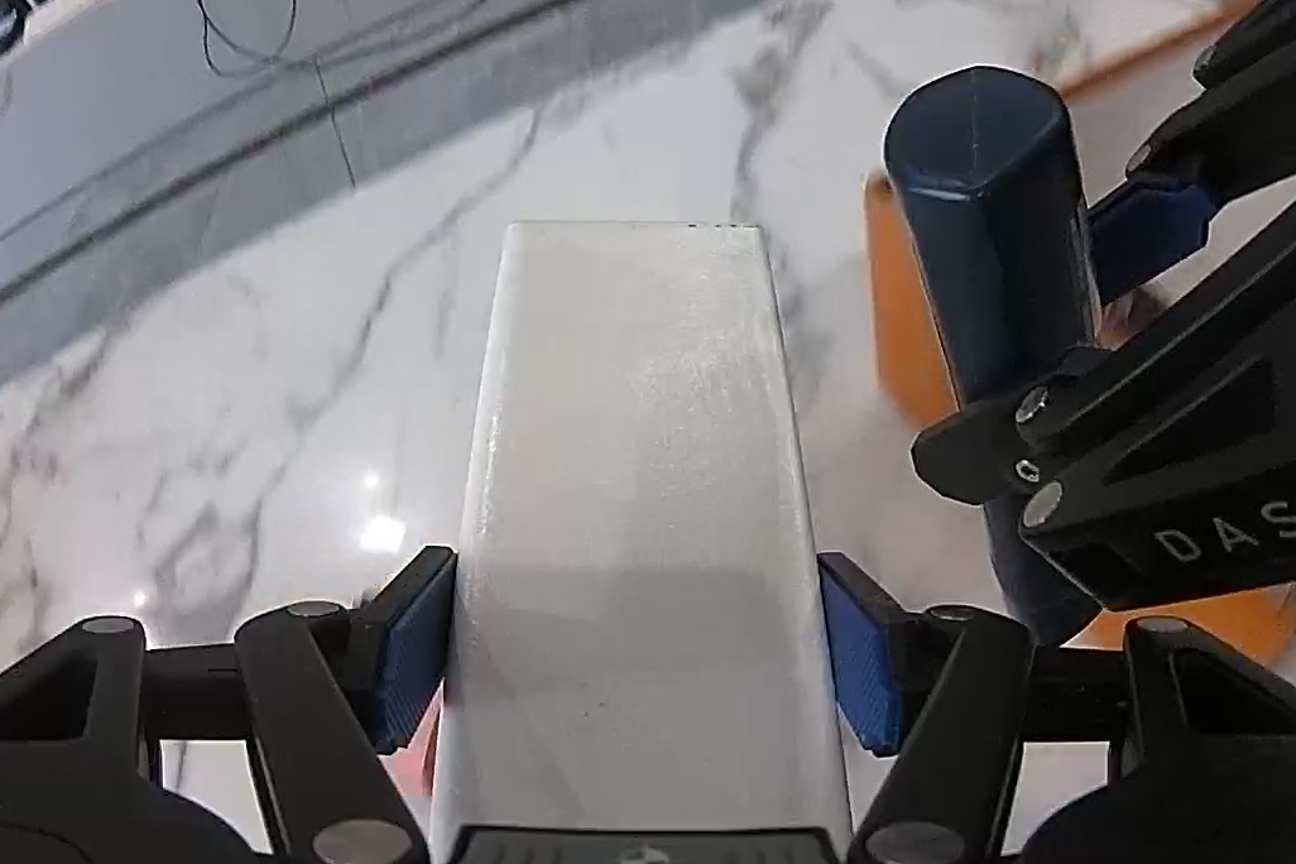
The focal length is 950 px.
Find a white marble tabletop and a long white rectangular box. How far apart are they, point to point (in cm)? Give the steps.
White marble tabletop: pixel (286, 385), depth ≈ 49.5 cm
Long white rectangular box: pixel (639, 514), depth ≈ 14.4 cm
Offset in the image plane ≈ 19.5 cm
Depth offset = 49.5 - 14.4 = 35.1 cm
Straight-line distance = sqrt(offset in the image plane^2 + depth offset^2) = sqrt(19.5^2 + 35.1^2) = 40.2 cm
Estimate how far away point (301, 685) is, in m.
0.084
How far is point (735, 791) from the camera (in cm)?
11.5
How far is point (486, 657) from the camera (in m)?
0.129
